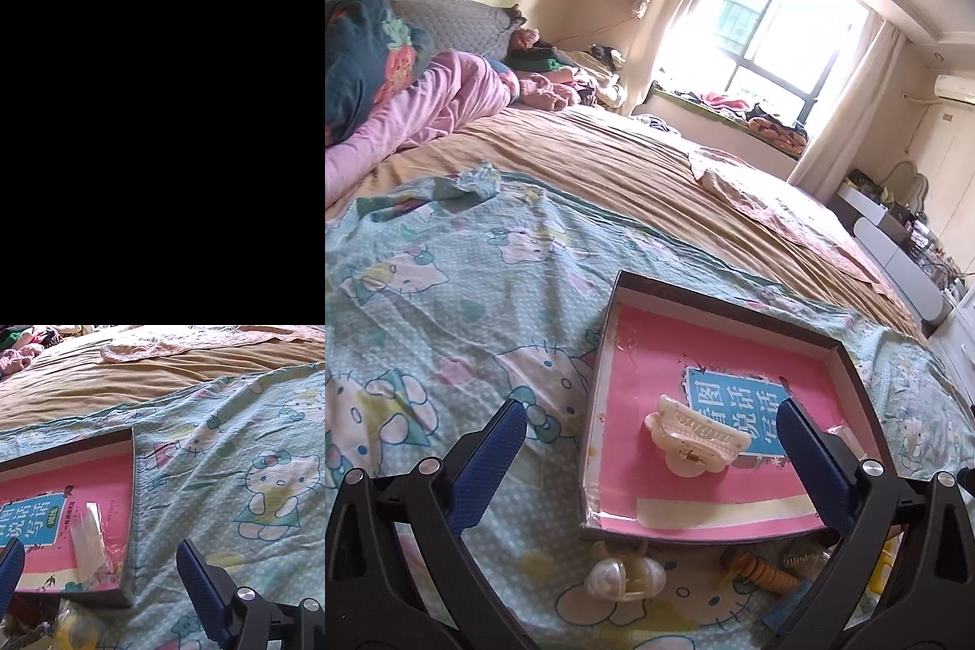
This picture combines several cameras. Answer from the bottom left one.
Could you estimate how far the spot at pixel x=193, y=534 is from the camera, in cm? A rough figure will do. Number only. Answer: 24
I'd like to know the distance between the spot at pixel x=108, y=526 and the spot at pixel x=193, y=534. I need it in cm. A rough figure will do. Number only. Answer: 9
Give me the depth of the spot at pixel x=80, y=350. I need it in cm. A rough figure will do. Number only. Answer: 109
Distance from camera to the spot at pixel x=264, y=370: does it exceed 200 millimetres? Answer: yep
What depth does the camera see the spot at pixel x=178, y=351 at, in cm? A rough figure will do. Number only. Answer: 63
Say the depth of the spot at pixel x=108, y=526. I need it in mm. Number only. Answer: 263
